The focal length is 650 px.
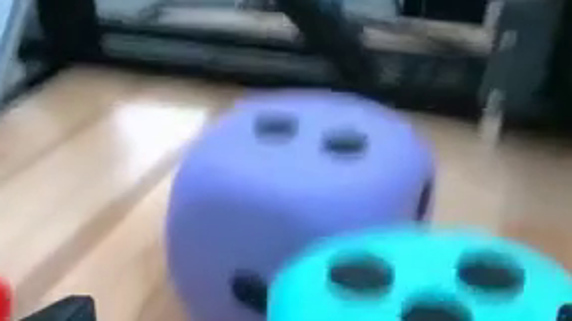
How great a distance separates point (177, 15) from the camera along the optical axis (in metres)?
0.55

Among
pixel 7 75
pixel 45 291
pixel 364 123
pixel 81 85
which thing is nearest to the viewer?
pixel 364 123

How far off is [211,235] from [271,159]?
0.03 metres

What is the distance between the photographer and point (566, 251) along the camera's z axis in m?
0.30

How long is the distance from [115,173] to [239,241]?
0.559 ft

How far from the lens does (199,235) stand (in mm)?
225

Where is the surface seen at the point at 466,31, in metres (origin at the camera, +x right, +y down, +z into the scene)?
(0.152, -0.108, 0.564)

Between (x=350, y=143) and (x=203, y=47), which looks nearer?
(x=350, y=143)

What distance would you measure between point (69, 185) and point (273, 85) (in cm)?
16.2

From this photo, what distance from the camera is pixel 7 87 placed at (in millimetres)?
457

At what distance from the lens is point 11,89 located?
18.12 inches

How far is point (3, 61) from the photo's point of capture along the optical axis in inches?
17.10

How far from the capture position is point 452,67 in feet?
1.44

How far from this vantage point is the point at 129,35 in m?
0.51

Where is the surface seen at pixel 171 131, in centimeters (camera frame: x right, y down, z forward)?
(-7.2, -1.8, 41.0)

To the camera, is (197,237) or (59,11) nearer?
(197,237)

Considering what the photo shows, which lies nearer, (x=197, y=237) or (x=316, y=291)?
(x=316, y=291)

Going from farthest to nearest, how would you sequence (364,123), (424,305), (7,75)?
(7,75), (364,123), (424,305)

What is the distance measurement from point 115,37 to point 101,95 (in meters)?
0.07

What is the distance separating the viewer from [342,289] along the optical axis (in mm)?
160

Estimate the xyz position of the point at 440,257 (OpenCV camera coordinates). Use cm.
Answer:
(4.0, 2.6, 17.1)

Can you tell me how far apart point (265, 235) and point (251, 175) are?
2.0 centimetres

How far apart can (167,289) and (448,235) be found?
14.4cm
